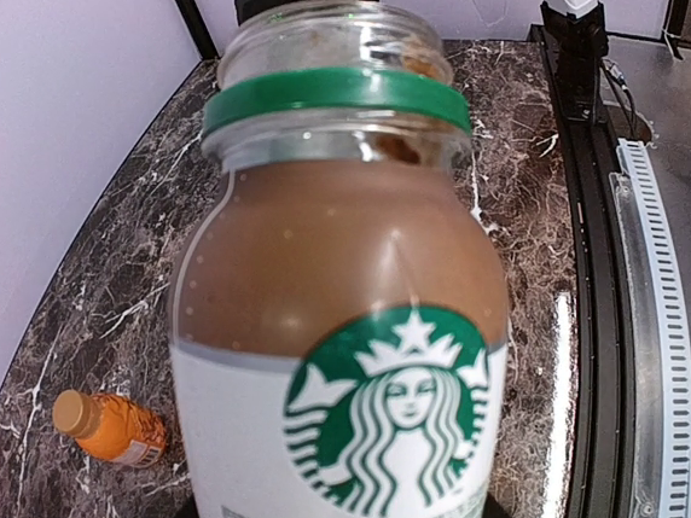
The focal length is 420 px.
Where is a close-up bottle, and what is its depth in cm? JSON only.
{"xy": [337, 307], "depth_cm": 4.9}
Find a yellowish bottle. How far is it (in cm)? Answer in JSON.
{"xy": [120, 432], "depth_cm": 30.6}
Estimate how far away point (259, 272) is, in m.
0.053
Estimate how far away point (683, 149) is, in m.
0.414
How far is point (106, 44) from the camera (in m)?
0.624
